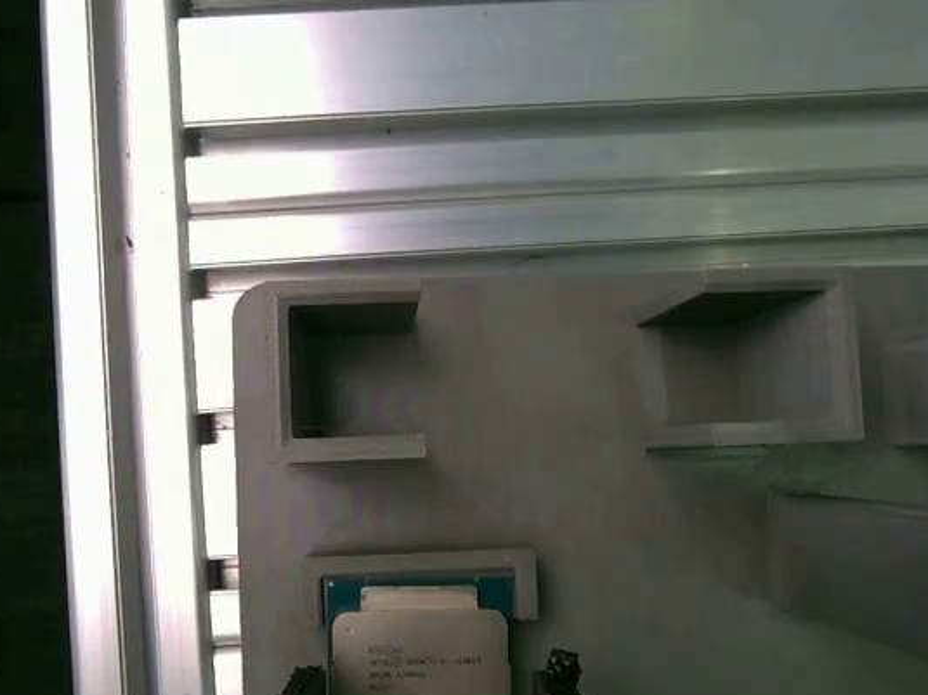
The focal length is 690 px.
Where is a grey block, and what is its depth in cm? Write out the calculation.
Pixel: (854, 564)
Endpoints: (853, 632), (862, 501)
Apparent size = √((862 − 853)² + (632 − 501)²) = 131 px
True size ≈ 3.0 cm
Depth = focal length × true size / apparent size = 690 × 3.0 / 131 = 15.8 cm
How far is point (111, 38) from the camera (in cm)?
19.2
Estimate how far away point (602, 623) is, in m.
0.182
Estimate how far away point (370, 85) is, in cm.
19.2
